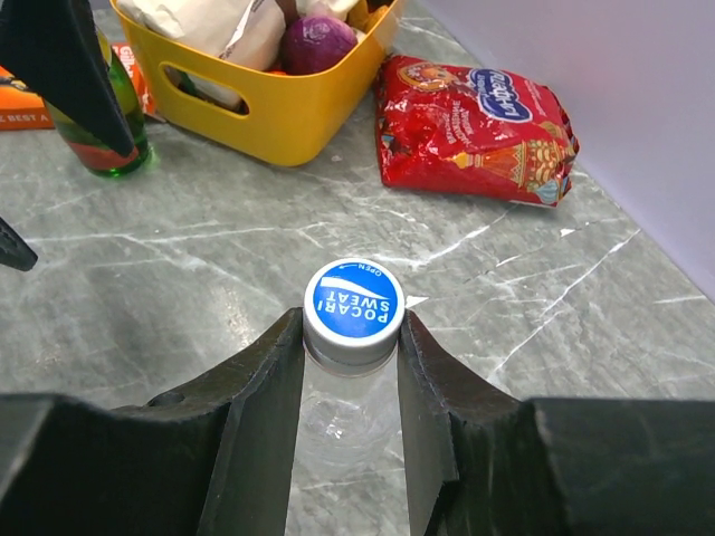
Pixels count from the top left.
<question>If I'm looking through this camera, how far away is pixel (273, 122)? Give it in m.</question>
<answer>0.375 m.</answer>
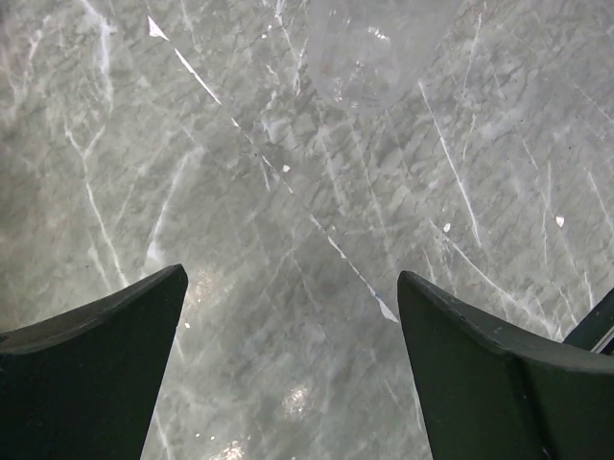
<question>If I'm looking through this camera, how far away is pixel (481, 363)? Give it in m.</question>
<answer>0.083 m.</answer>
